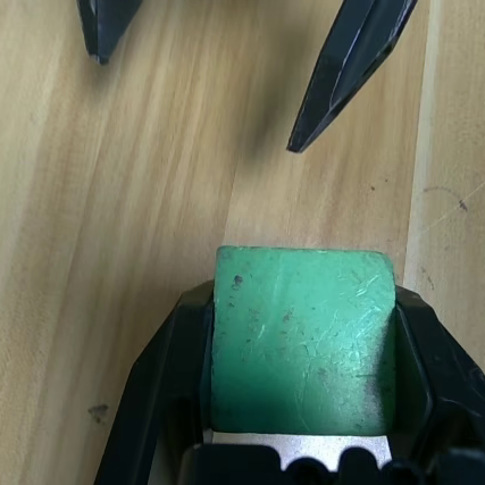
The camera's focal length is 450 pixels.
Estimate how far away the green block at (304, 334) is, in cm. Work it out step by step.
Actual size ~ 3.9 cm
Endpoints: (301, 434), (307, 249)
Apparent size = sqrt((307 - 301)**2 + (434 - 249)**2) = 185 px
Distance from the camera = focal length * actual size / apparent size = 450 * 3.9 / 185 = 9.5 cm
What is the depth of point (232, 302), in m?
0.10
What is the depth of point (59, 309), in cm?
17.6
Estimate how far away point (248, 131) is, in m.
0.20
